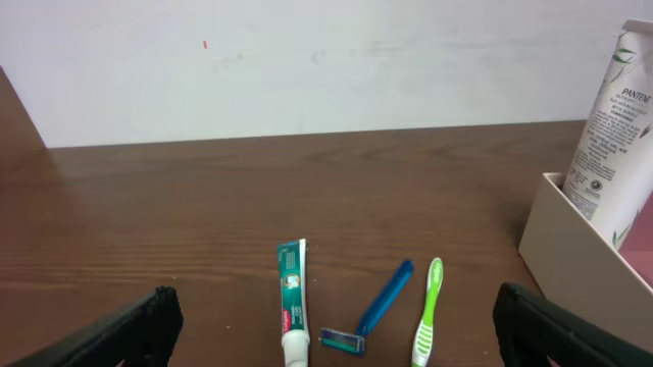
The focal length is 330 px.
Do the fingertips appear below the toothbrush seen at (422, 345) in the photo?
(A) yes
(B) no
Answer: B
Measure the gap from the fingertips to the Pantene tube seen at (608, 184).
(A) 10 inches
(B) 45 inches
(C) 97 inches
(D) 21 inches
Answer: A
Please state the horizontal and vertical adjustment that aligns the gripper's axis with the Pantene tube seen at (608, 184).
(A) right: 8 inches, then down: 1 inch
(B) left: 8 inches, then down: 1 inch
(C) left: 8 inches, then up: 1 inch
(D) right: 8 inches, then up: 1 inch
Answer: A
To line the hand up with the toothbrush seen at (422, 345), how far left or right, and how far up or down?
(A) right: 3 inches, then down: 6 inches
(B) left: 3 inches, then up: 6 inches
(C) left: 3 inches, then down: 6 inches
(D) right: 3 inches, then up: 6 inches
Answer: A
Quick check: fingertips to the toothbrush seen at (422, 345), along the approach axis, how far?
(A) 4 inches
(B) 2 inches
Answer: A
